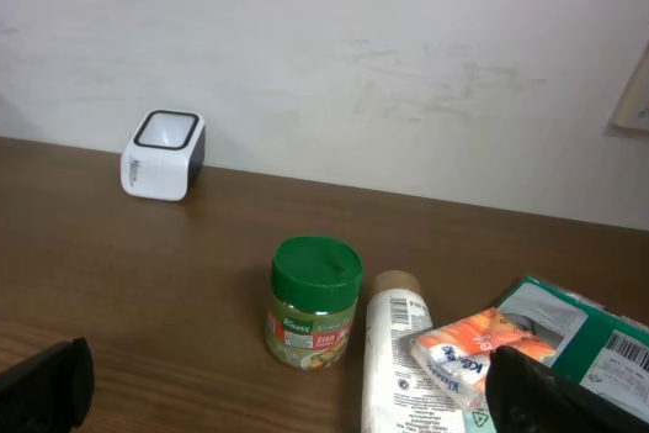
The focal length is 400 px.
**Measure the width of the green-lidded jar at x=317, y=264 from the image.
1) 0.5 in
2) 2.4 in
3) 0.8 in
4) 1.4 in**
2

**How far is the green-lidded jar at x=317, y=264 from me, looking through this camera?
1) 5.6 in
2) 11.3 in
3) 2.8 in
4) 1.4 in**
2

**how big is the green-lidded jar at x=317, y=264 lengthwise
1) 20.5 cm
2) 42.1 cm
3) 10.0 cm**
3

